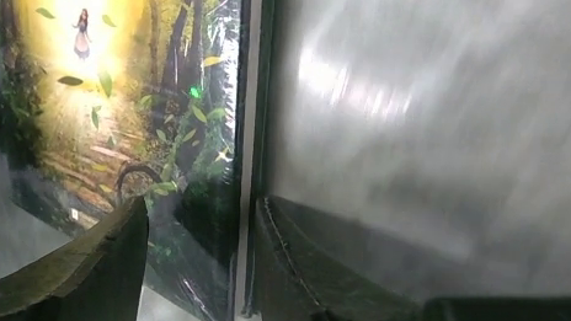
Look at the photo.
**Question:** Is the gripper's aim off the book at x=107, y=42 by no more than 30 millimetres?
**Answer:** No.

